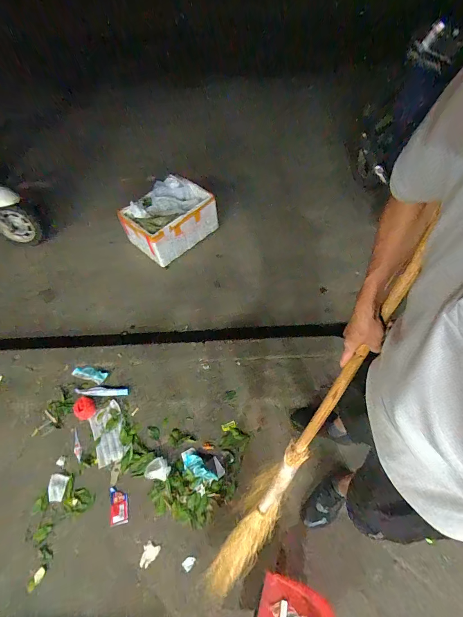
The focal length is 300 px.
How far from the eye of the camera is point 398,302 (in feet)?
1.847

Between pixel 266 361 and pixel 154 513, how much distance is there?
2.768 ft

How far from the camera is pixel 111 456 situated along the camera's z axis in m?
1.353

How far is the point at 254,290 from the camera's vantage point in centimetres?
208.9

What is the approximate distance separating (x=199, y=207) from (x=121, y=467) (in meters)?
1.624

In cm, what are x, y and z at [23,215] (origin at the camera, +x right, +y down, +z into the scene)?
(-161.8, -72.5, 231.0)

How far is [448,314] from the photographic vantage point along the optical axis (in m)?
0.257

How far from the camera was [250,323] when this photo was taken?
1.908m

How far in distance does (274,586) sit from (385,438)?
849mm

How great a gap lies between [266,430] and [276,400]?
153 millimetres

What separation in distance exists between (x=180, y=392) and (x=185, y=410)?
0.103 metres

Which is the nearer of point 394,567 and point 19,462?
point 394,567

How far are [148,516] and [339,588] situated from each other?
75.2 centimetres

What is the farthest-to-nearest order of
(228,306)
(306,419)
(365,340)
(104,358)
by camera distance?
(228,306) → (104,358) → (306,419) → (365,340)

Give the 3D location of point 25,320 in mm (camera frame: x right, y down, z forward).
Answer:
(-1346, 76, 1940)

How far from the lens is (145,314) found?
235.6cm

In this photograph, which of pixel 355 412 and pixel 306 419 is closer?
pixel 355 412

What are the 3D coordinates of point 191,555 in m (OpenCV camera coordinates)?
(-0.151, 0.941, 1.126)

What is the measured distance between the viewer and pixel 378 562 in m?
1.099

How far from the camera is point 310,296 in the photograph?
6.255ft

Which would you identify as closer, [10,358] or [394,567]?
[394,567]

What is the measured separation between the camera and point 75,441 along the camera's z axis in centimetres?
141.0

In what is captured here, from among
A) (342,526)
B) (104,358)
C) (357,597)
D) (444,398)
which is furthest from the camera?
(104,358)
